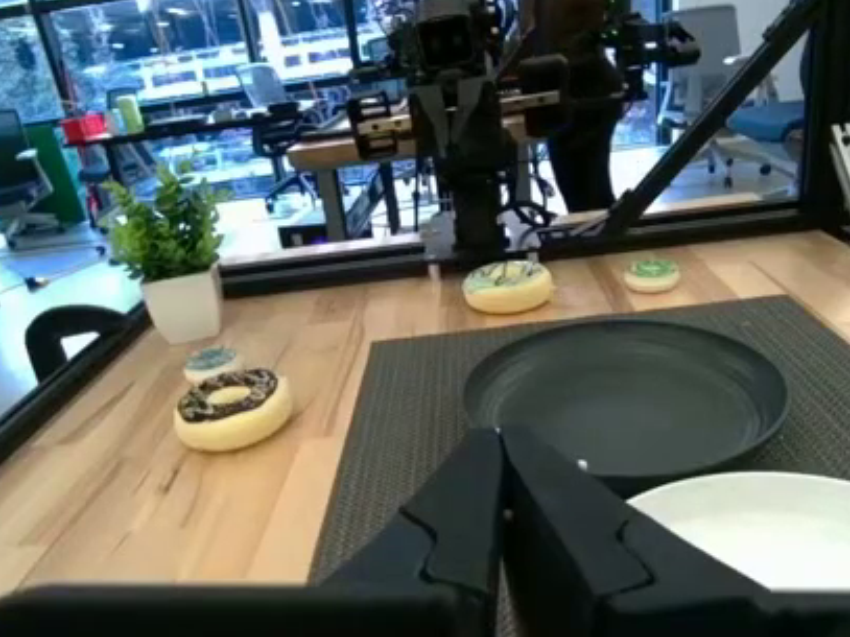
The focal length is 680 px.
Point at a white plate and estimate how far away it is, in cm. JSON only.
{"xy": [815, 533], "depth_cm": 30.4}
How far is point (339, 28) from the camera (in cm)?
358.6
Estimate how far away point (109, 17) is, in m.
3.684
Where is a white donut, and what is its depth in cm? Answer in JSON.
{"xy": [220, 427], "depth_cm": 44.9}
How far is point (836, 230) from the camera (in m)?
0.709
